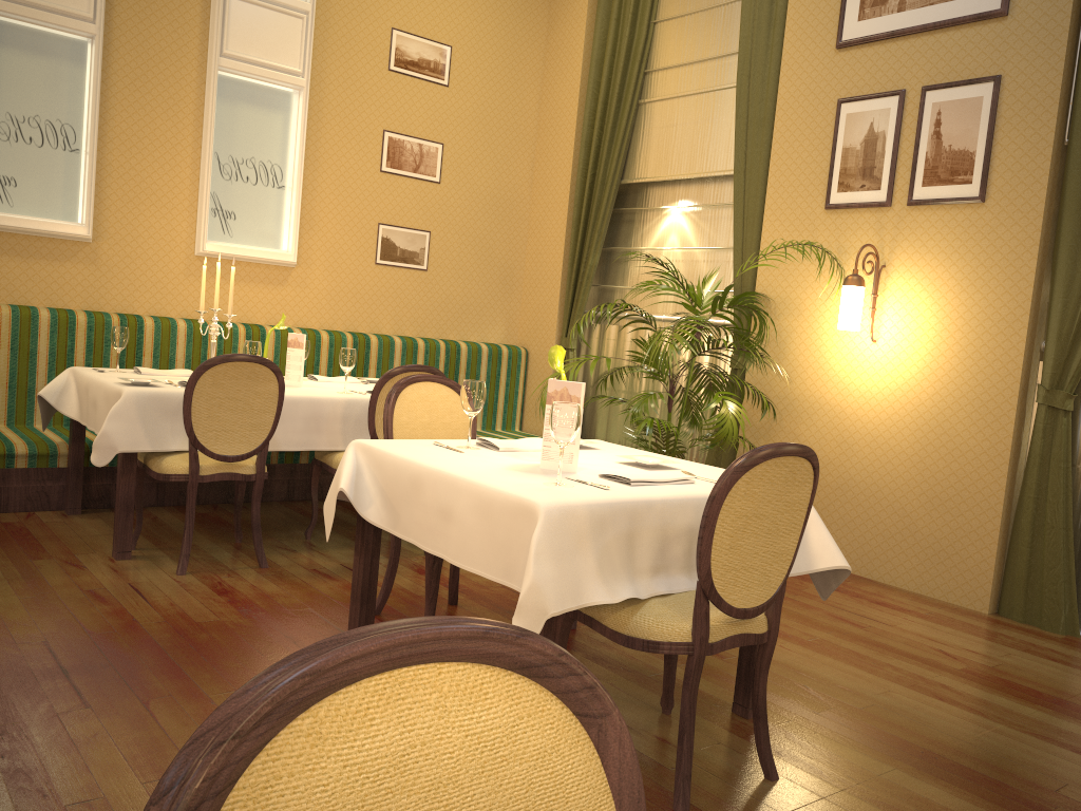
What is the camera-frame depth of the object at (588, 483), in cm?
265.0
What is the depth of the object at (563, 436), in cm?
257.4
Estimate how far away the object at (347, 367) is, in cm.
475.5
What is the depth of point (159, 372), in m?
4.812
